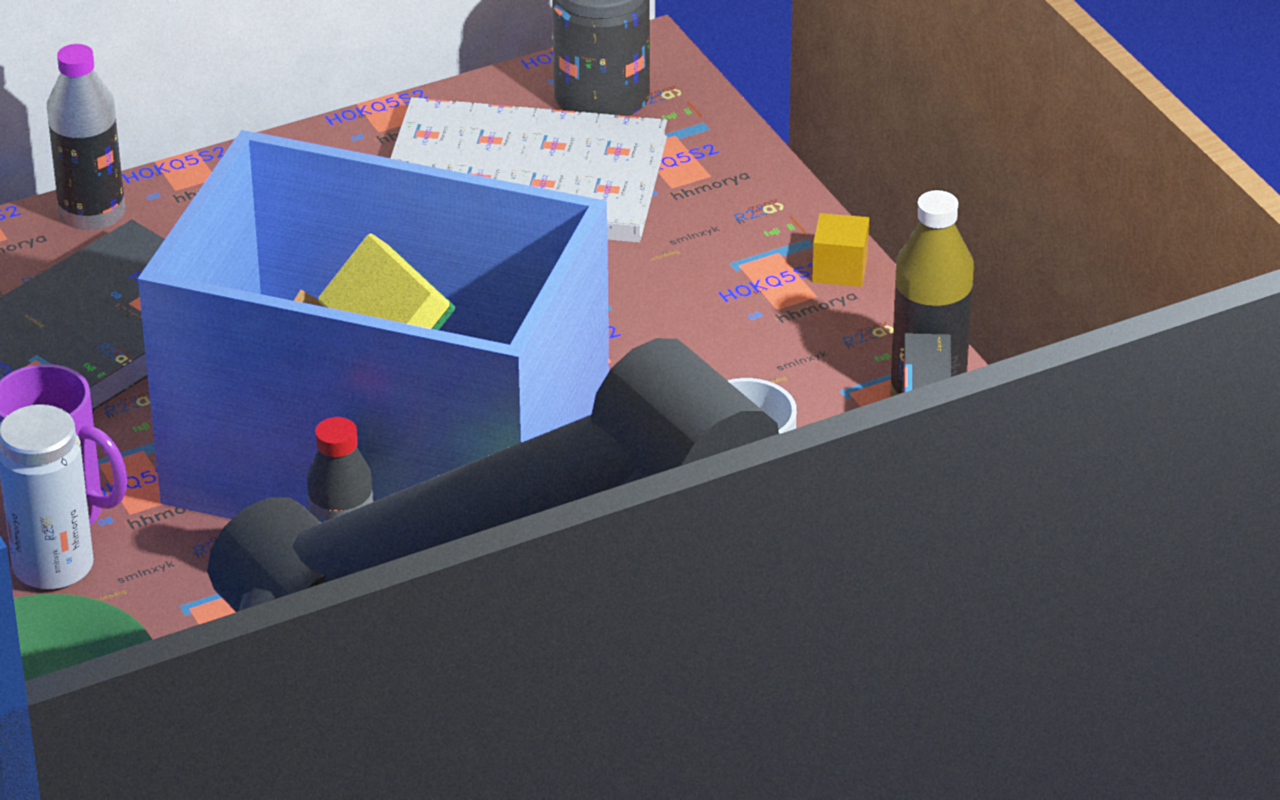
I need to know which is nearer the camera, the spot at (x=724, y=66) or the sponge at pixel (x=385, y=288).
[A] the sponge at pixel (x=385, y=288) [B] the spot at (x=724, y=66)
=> [A] the sponge at pixel (x=385, y=288)
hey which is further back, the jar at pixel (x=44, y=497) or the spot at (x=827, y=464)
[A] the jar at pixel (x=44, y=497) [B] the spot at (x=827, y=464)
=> [A] the jar at pixel (x=44, y=497)
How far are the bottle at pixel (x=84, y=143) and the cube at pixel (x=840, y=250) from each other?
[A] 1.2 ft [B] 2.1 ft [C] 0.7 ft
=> [B] 2.1 ft
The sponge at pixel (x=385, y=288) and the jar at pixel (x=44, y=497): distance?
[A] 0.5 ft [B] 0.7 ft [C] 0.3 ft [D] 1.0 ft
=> [D] 1.0 ft
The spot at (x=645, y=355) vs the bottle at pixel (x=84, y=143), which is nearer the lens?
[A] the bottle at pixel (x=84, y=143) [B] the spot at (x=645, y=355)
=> [B] the spot at (x=645, y=355)
